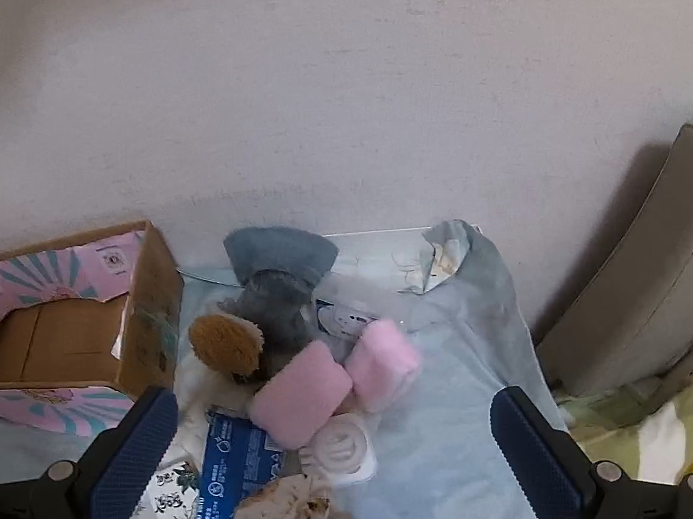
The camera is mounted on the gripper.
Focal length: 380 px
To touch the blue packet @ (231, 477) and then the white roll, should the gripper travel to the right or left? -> Right
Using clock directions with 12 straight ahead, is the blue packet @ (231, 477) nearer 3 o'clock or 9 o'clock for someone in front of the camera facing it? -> 3 o'clock
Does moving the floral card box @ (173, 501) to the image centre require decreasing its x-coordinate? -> No
